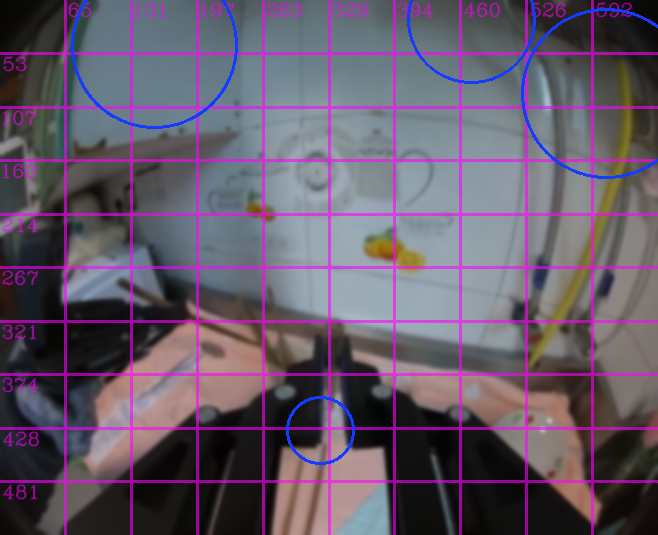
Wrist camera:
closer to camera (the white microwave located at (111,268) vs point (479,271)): Point (479,271).
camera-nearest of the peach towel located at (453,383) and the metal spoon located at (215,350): The peach towel.
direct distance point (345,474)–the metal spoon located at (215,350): 39.1 cm.
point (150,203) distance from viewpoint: 56.4 cm.
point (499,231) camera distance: 30.0 cm.
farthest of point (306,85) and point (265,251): Point (265,251).
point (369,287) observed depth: 42.8 cm.
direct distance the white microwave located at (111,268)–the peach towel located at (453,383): 77.1 cm.
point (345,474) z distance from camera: 31.0 cm.
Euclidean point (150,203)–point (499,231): 80.9 cm.
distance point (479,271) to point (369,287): 18.7 cm.
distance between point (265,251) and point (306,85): 31.2 cm.
